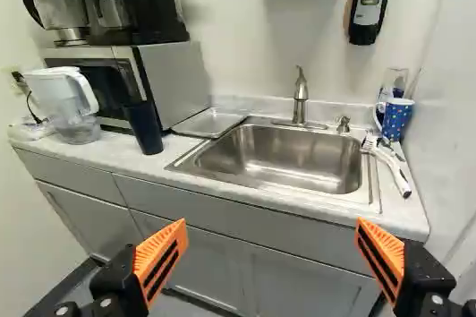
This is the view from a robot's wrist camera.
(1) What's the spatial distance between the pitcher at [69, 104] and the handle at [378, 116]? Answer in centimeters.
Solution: 109.3 centimeters
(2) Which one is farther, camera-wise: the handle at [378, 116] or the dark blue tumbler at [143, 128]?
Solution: the handle
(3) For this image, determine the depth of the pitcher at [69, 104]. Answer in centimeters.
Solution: 69.6 centimeters
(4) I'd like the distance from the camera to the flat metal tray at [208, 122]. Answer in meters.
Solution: 0.944 meters
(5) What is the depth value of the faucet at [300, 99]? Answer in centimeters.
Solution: 88.9 centimeters
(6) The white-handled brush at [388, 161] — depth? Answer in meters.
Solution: 0.640 meters
